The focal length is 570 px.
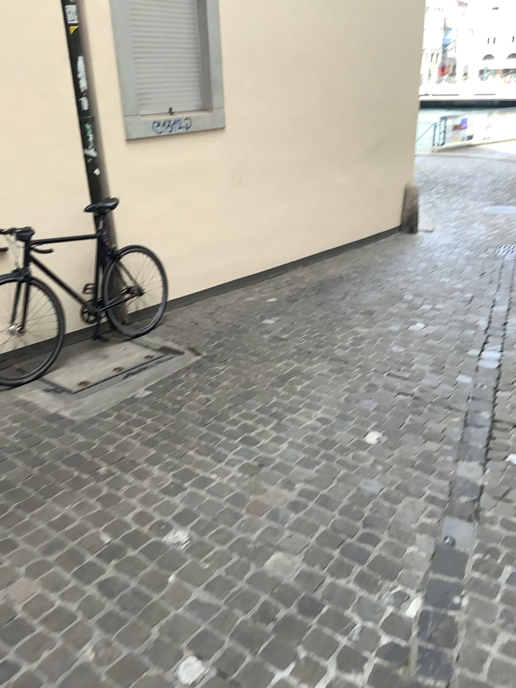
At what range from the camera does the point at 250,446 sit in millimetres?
2832

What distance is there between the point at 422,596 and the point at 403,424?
123cm

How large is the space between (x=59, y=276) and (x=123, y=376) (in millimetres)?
894

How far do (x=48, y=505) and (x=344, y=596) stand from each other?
1.26 meters

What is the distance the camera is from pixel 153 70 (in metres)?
4.24

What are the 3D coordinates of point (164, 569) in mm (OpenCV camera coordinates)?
(-330, 827, 2023)

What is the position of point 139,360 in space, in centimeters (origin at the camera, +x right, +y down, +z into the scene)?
(-81, 16, 392)

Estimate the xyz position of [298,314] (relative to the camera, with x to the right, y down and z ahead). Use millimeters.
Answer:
(348, -185, 4789)

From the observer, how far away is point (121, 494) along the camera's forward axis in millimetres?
2447

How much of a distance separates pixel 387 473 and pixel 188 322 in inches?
95.1

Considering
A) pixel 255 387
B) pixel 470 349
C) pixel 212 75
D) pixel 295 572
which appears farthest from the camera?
pixel 212 75

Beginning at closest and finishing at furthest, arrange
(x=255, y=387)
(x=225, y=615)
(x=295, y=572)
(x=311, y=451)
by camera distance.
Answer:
(x=225, y=615) < (x=295, y=572) < (x=311, y=451) < (x=255, y=387)

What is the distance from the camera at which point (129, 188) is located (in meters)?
4.27

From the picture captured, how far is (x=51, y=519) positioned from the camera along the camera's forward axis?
229cm

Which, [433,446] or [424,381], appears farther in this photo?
[424,381]

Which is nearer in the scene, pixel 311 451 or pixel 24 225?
pixel 311 451

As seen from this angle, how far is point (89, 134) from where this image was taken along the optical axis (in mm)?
3883

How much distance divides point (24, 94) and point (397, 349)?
2964 millimetres

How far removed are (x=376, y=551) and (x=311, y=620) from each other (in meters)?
0.43

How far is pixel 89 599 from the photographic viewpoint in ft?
6.20

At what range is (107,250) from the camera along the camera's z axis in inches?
156

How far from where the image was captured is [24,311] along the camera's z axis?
363 cm

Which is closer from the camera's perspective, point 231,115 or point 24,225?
point 24,225
